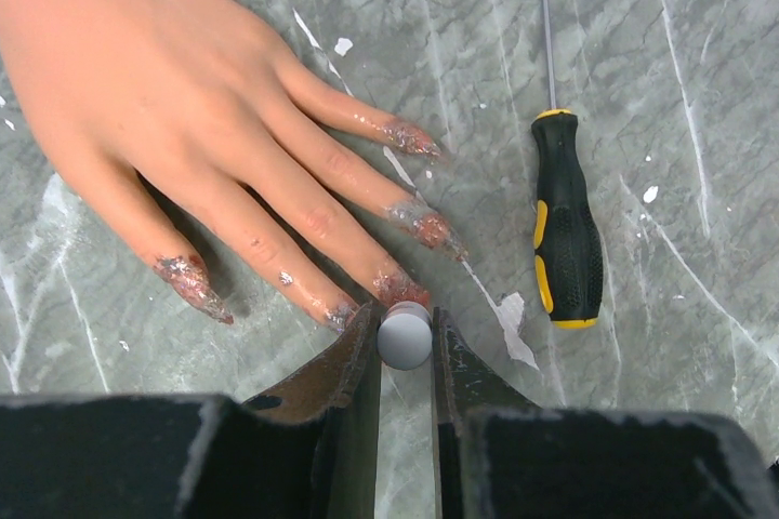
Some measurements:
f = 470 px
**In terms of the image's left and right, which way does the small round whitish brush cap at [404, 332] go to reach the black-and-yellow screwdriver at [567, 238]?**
right

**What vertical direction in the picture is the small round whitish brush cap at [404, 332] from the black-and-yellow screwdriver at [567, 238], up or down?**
down

